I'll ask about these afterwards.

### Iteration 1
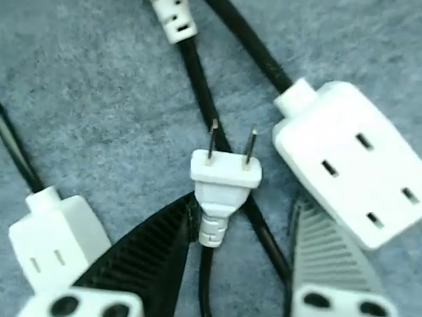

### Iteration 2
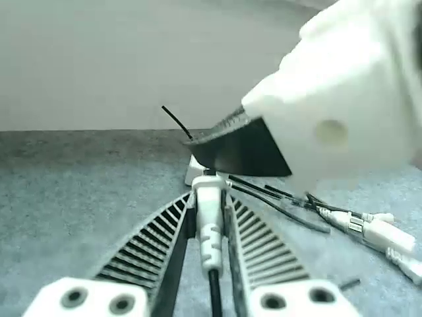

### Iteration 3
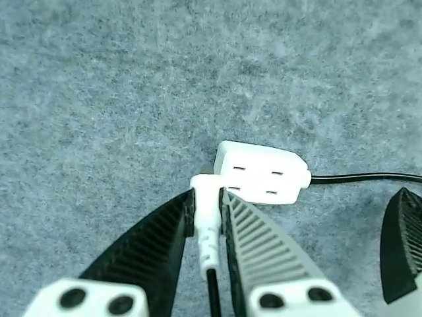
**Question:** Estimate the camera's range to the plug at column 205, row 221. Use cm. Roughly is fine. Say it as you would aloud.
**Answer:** Thirteen centimetres

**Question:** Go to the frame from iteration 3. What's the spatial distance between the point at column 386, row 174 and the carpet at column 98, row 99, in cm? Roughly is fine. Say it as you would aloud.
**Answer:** Eighteen centimetres

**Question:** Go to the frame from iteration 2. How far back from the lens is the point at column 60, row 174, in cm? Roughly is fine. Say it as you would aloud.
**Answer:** Thirty-eight centimetres

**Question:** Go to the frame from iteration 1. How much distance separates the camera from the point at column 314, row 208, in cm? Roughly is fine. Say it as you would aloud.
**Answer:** Eleven centimetres

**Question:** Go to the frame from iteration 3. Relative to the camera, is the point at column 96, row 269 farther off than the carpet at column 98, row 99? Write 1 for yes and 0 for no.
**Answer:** 0

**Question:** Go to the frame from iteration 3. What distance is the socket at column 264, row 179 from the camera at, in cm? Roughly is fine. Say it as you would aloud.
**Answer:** Seventeen centimetres

